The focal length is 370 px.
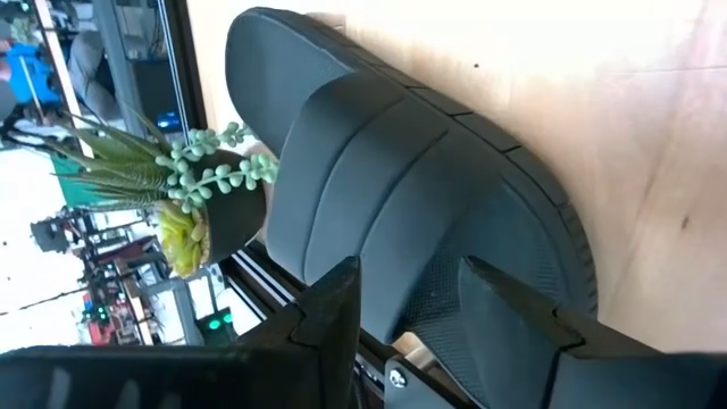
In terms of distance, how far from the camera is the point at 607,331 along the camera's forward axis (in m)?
0.062

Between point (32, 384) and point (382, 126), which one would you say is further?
point (382, 126)

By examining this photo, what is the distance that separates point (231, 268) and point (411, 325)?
328 mm

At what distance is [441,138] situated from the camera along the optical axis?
0.403ft

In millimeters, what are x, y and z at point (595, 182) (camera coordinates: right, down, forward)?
(75, -8, 120)

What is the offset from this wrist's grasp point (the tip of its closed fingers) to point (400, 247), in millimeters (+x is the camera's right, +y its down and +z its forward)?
(1, -7, 9)

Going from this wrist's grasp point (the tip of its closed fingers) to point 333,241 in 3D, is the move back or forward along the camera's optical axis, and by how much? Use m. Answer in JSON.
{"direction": "forward", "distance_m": 0.026}

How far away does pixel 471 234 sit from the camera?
0.117 m

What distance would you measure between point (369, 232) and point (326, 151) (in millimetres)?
32

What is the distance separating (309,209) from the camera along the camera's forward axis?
0.460 ft

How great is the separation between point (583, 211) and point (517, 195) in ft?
0.088

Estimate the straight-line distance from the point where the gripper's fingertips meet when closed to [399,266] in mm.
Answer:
12

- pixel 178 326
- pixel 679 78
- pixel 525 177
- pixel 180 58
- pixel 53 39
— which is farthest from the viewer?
pixel 178 326

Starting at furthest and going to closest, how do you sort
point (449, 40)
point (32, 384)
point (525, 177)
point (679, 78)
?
point (449, 40), point (525, 177), point (679, 78), point (32, 384)

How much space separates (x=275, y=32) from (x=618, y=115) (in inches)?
6.40

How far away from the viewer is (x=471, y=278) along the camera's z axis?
0.286 feet

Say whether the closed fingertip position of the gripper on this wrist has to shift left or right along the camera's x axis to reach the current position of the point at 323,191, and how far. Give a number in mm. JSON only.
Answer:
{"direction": "left", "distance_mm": 26}

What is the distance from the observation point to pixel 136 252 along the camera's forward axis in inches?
134.29

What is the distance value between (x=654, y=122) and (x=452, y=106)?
6.5 centimetres

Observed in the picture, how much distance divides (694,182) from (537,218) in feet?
0.135

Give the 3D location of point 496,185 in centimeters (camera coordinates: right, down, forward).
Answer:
(4.1, -0.7, 11.7)

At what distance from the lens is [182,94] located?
381 mm

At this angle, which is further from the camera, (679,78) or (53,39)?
(53,39)

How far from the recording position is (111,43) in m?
2.533

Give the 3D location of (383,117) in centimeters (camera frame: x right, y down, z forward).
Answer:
(0.6, -3.2, 12.9)

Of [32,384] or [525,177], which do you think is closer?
[32,384]

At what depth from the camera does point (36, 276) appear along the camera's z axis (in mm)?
3386
